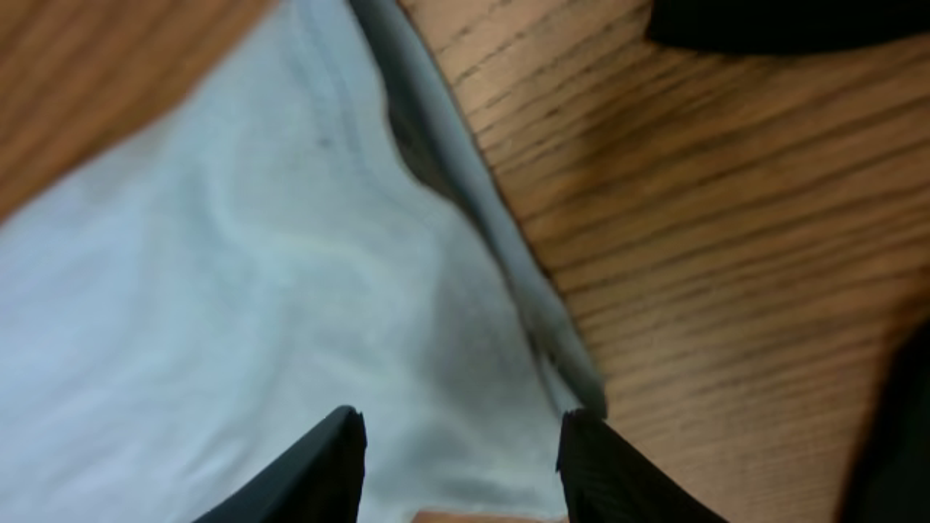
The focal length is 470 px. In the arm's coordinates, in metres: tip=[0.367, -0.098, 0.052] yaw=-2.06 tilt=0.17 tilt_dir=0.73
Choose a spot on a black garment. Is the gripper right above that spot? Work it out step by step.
Black garment: at (724, 26)
Going straight down, the gripper lands at: (490, 304)
Gap right in the picture: about 0.053 m
Gap up in the picture: about 0.078 m
Picture right, in the arm's axes = (cos(yaw), sin(yaw)) = (cos(-2.06), sin(-2.06)) = (-0.470, -0.883)
Picture up, in the arm's axes = (-sin(yaw), cos(yaw)) = (0.883, -0.470)
Move = gap right * picture right + gap up * picture up = 0.053 * (-0.470, -0.883) + 0.078 * (0.883, -0.470) = (0.044, -0.083) m
Goal = tip + move = (0.367, -0.098) + (0.044, -0.083) = (0.411, -0.181) m
Length of the move = sqrt(0.044^2 + (-0.083)^2) = 0.094 m
Lined up (within 0.02 m)? 0.094 >= 0.02, so no
